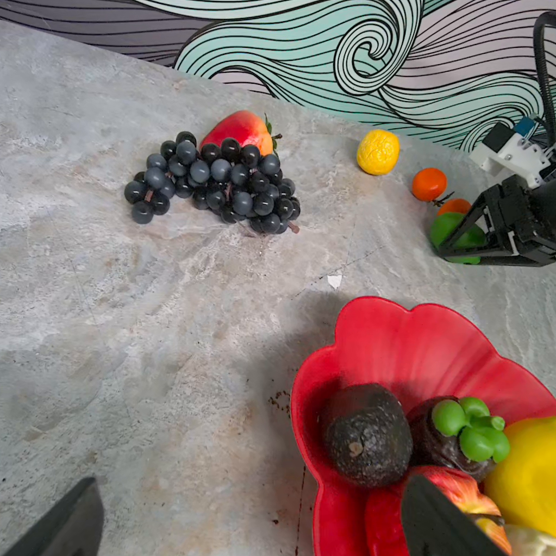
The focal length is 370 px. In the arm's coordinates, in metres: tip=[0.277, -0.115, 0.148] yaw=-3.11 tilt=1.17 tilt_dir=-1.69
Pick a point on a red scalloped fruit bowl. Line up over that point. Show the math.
Red scalloped fruit bowl: at (416, 341)
Where the gripper would land: (160, 548)
Offset right in the picture: about 0.191 m
Offset up in the picture: about 0.137 m
Picture right, in the arm's axes = (cos(yaw), sin(yaw)) = (cos(-3.11), sin(-3.11)) = (-1.000, -0.032)
Picture up, in the arm's axes = (-sin(yaw), cos(yaw)) = (0.032, -1.000)
Move = offset right * picture right + offset up * picture up = 0.191 * (-1.000, -0.032) + 0.137 * (0.032, -1.000) = (-0.187, -0.143) m
New position = tip + move = (0.277, -0.115) + (-0.187, -0.143) = (0.090, -0.258) m
Length of the move = sqrt((-0.187)^2 + (-0.143)^2) = 0.235 m
Lined up to begin with (within 0.02 m)? 0.235 >= 0.02, so no
